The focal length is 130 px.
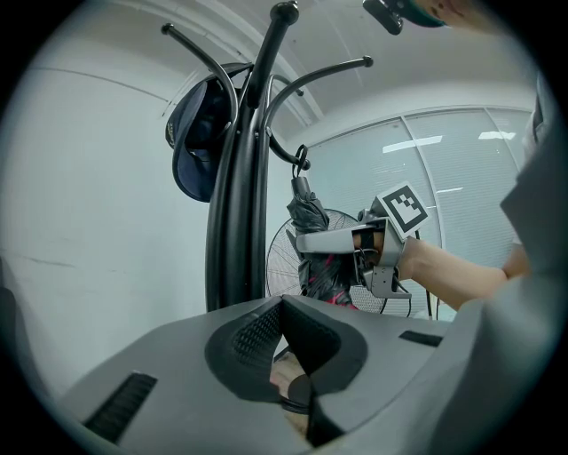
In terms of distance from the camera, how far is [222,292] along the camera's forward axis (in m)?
0.103

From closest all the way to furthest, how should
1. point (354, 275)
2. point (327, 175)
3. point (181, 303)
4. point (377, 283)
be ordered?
point (377, 283), point (354, 275), point (181, 303), point (327, 175)

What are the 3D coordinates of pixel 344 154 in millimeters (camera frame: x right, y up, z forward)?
(639, 774, 1238)

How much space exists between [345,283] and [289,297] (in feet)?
0.390

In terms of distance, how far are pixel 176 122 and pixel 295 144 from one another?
70.31 inches

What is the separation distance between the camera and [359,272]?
18.5cm

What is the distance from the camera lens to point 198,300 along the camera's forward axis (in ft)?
2.227

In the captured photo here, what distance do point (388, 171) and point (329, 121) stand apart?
949 millimetres

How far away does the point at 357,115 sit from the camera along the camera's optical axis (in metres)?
1.139

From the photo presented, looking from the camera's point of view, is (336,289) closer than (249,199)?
No

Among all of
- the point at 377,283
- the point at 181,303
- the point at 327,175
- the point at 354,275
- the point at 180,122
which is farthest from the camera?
the point at 327,175

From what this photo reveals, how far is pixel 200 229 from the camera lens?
0.758m

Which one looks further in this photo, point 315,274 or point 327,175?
point 327,175

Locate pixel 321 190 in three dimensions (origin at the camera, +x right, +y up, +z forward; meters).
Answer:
(0.395, 0.388, 1.350)

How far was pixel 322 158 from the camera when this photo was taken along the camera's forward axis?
1.385 meters

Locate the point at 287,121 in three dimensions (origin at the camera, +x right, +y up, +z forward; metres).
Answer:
(0.053, 1.433, 1.528)

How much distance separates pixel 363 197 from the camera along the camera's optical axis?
1100 millimetres

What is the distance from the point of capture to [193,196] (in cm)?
13.5

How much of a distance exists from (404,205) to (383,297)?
0.412 ft

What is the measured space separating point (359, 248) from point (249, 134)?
7.68 inches

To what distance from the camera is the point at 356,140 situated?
1169 millimetres

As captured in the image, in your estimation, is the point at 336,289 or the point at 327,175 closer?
the point at 336,289

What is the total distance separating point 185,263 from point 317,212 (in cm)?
80.9
